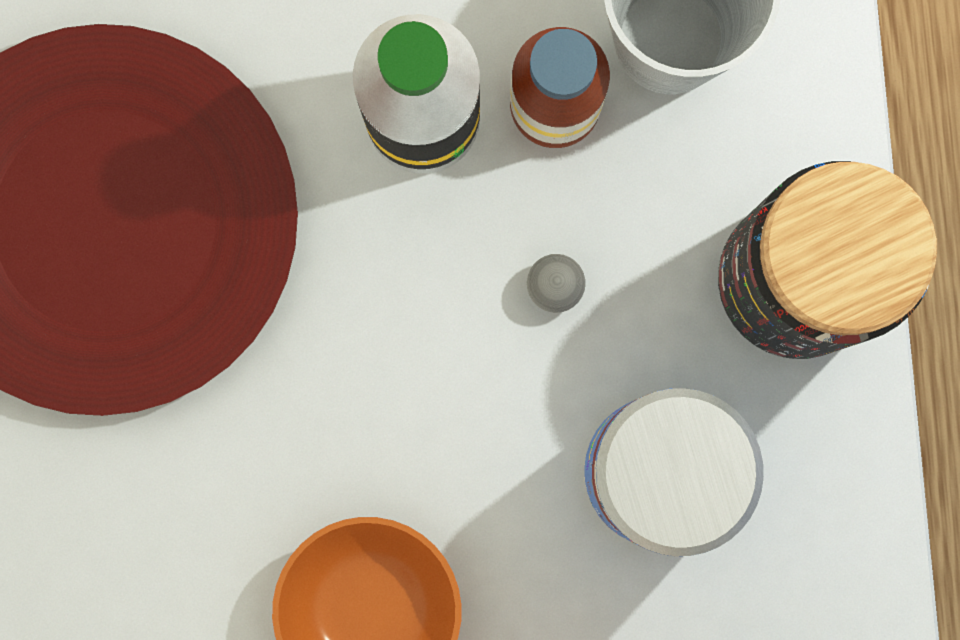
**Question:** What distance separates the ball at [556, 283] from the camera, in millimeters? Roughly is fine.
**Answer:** 958

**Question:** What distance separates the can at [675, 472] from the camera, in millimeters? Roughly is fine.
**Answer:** 870

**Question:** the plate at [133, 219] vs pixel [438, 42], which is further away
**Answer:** plate at [133, 219]

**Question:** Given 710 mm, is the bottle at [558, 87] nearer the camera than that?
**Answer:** No

